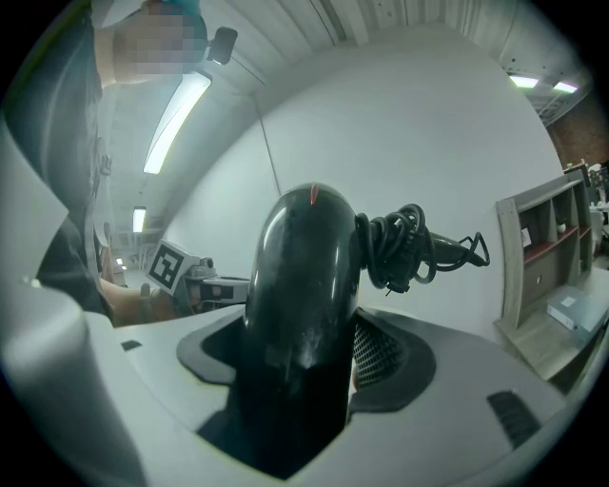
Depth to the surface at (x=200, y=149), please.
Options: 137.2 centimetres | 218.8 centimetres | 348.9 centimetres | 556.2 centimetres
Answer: 137.2 centimetres
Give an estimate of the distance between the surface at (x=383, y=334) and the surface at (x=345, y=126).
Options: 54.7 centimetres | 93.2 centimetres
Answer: 93.2 centimetres
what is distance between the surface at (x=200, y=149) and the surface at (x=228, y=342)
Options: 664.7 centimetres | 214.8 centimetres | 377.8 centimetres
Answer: 214.8 centimetres
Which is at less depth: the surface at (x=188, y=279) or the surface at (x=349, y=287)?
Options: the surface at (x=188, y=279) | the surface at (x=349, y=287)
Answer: the surface at (x=349, y=287)
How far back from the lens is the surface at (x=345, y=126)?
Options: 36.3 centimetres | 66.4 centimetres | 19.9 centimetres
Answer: 66.4 centimetres
